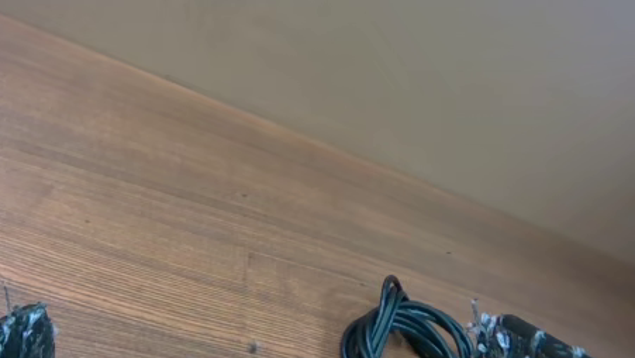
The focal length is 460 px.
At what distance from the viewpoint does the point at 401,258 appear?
0.494 metres

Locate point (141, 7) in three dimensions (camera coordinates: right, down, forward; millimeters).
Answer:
(-215, -209, 535)

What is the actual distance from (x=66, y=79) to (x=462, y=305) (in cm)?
47.5

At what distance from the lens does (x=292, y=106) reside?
0.624 metres

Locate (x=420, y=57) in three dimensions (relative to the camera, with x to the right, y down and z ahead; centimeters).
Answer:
(13.3, -15.9, 60.8)

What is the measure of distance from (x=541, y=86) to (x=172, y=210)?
528 mm

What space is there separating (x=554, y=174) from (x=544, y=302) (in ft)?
0.785

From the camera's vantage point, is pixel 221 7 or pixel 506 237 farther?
pixel 506 237

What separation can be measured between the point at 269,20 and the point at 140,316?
402 mm

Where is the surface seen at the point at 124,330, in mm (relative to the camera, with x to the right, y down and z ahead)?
(-118, 92, 269)

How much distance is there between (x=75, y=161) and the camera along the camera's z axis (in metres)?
0.368

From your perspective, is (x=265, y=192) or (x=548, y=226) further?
(x=548, y=226)

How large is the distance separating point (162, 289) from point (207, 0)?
1.230ft

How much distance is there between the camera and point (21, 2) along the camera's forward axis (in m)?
0.514

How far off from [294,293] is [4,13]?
49.0 centimetres

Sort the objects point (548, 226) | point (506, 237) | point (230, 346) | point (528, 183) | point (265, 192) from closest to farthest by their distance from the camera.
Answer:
point (230, 346) < point (265, 192) < point (506, 237) < point (528, 183) < point (548, 226)

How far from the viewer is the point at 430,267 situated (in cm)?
50.9

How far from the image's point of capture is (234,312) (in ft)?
1.063

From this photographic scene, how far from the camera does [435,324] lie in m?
0.419

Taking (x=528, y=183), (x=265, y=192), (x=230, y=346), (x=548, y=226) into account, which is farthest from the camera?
(x=548, y=226)

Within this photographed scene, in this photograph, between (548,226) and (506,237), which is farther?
(548,226)

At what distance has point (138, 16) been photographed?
0.540 metres

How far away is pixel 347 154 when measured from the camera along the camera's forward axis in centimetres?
65.3
